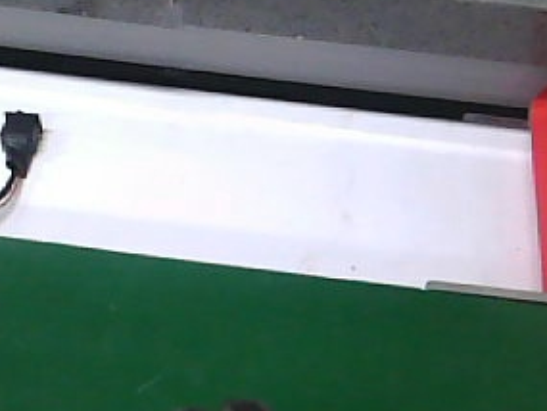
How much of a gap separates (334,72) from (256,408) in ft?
1.48

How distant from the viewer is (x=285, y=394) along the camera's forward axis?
1.202ft

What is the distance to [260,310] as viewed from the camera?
38.9 centimetres

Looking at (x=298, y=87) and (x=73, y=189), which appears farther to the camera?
(x=298, y=87)

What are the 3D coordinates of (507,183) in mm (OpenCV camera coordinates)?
(128, -12, 525)

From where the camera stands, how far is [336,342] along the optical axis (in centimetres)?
38.0

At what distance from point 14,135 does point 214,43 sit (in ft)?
0.41

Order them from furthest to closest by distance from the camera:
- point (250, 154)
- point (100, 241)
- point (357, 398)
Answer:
1. point (250, 154)
2. point (100, 241)
3. point (357, 398)

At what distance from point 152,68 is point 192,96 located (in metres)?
0.04

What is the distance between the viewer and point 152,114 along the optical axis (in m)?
0.55

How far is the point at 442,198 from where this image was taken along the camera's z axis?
518 mm

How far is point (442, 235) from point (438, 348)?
0.13m

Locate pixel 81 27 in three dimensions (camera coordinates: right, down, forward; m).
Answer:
(-0.112, -0.103, 0.545)

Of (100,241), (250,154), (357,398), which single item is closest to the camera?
(357,398)

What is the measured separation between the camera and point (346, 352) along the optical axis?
14.87 inches

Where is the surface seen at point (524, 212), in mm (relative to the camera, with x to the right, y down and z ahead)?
(134, 4, 512)

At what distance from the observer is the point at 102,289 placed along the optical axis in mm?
394

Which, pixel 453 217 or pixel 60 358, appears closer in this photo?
pixel 60 358

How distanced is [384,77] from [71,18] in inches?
7.20

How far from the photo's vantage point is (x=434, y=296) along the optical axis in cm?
39.3

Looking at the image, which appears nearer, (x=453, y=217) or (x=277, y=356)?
(x=277, y=356)

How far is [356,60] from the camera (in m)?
0.54

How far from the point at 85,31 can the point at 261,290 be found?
232 mm
